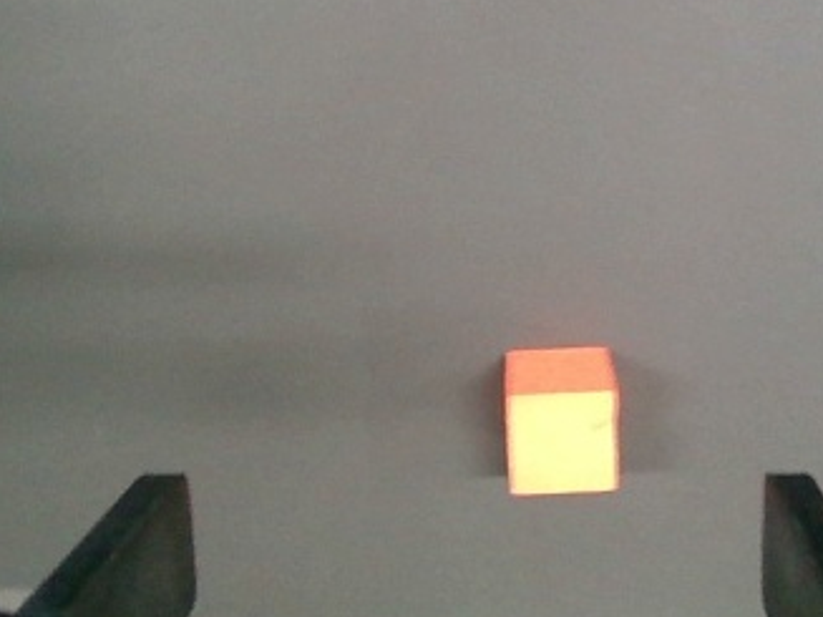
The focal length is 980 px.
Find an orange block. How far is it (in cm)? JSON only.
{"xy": [557, 389], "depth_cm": 55.2}
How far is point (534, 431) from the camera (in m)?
0.55
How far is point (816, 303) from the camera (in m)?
0.60
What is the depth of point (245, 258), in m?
0.59
